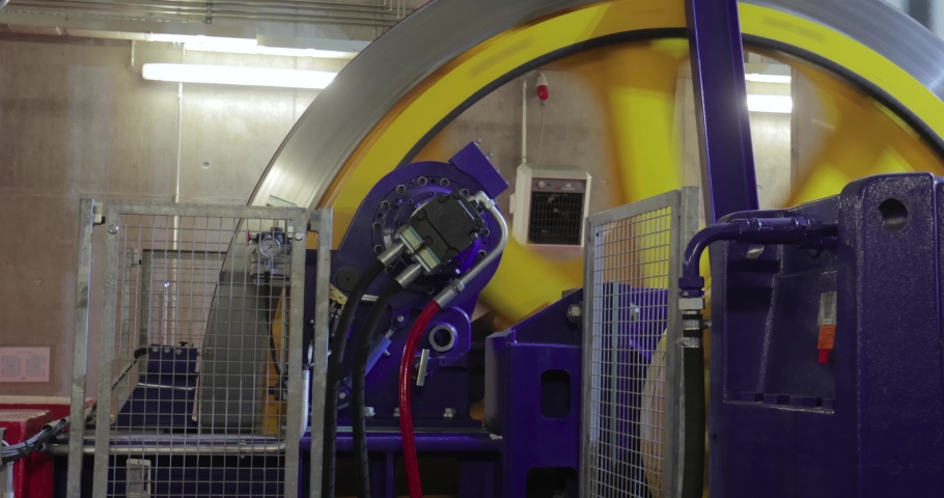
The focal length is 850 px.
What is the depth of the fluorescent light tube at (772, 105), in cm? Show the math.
Opposite edges: (747, 102), (792, 105)
Physical size ≈ 27.5 cm
Size in the image = √((792 − 747)² + (105 − 102)²) = 45 px
Distance from the camera = focal length × physical size / size in the image = 850 × 27.5 / 45 = 519.4 cm
